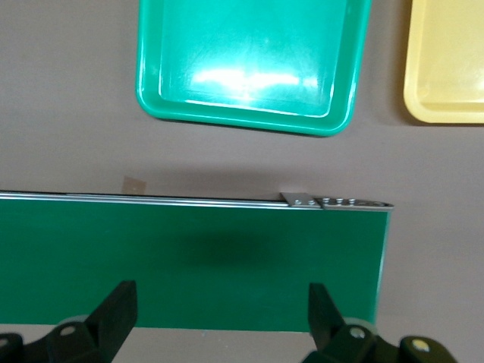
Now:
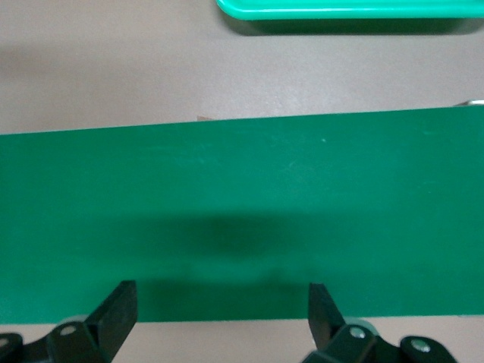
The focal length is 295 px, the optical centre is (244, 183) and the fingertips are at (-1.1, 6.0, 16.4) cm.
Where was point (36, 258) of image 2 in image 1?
out of view
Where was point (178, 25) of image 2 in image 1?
[111, 106]
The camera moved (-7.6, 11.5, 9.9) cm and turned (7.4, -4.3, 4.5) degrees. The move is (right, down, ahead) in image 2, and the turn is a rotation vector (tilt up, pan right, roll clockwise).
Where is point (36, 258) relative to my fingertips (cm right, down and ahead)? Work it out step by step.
Match in image 1: out of view, so can't triangulate
Depth ≈ 22.6 cm
Right of the camera ≈ -16.2 cm
Down from the camera ≈ 5.8 cm
From the fingertips = (right, down, depth) - fingertips = (-16.2, 5.8, 22.6) - (-1.1, 6.0, 16.4) = (-15.1, -0.2, 6.2) cm
Between the fingers? no
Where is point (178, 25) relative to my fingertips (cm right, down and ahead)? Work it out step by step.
Match in image 1: (111, 106)
Lens distortion: small
Without the rotation = (111, 106) rotated by (-7.4, 4.3, -4.5) degrees = (136, 156)
Parallax in y = 156 - 25 = 131 px
Pixels from centre = 156 - 183 = -27 px
Depth = (focal length · move down - pixels from centre · move ahead) / parallax = (295 · 11.5 - (-27) · 9.9) / 131 = (3392.5 - (-267.3)) / 131 = 3659.8 / 131 = 27.9 cm
Right of the camera ≈ -6.3 cm
Down from the camera ≈ -15.1 cm
From the fingertips = (right, down, depth) - fingertips = (-6.3, -15.1, 27.9) - (-1.1, 6.0, 16.4) = (-5.2, -21.1, 11.5) cm
Between the fingers? no
